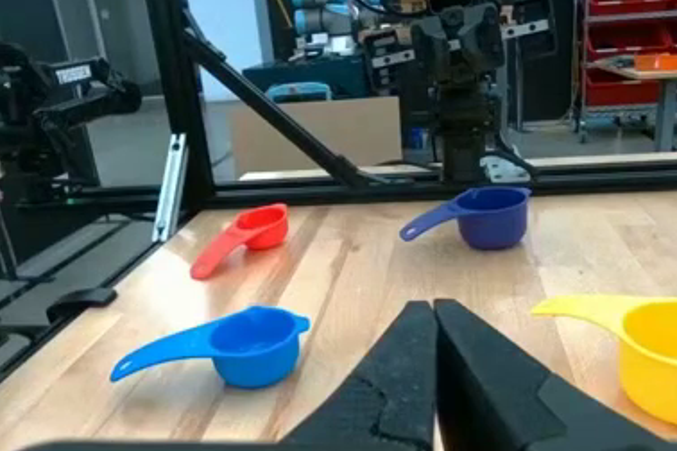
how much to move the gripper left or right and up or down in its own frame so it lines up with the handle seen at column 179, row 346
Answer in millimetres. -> 145 to the left, 166 down
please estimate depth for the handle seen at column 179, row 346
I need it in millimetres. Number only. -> 403
